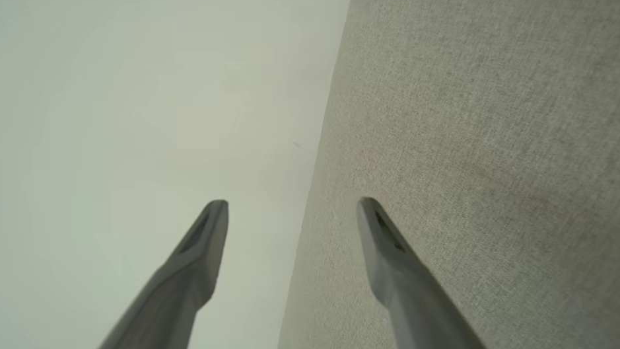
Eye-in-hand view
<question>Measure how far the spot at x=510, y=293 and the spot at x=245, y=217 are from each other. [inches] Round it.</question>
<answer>Estimated: 25 in.</answer>
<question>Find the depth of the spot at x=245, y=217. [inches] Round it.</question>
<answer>29 in.</answer>
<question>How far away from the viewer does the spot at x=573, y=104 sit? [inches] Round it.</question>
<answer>Roughly 5 in from the viewpoint.</answer>
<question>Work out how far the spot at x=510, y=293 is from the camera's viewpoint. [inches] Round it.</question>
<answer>Its depth is about 6 in.</answer>
